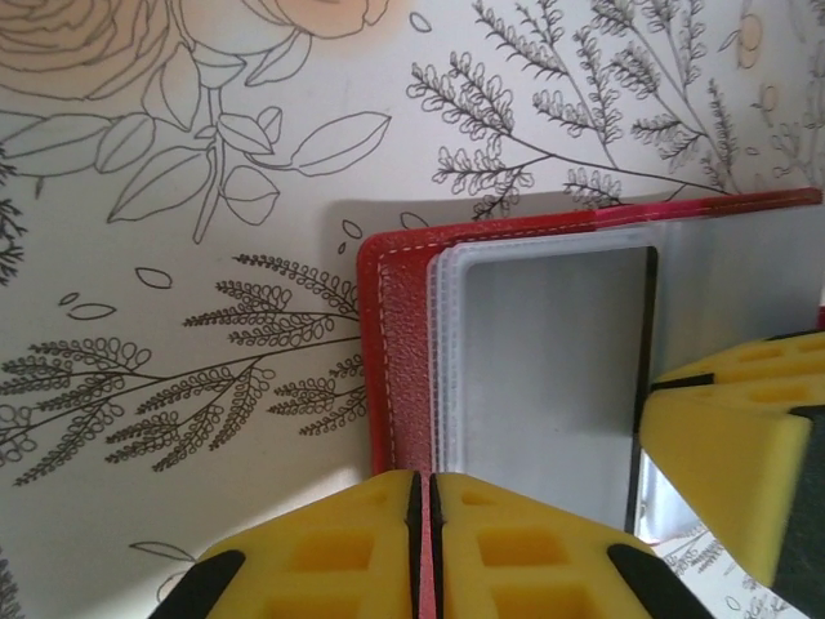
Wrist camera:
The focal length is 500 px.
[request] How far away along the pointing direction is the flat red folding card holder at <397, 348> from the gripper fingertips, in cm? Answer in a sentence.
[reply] Only counting the approach direction, the flat red folding card holder at <397, 348> is forward of the fingertip plane by 1.5 centimetres.
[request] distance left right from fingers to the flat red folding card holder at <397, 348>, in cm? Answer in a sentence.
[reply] The lateral move that lines the hand up with the flat red folding card holder at <397, 348> is 0.6 centimetres left.
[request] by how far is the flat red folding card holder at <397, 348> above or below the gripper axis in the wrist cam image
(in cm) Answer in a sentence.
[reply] Looking through the wrist camera, the vertical separation between the gripper's forward line and the flat red folding card holder at <397, 348> is 2.3 centimetres up.
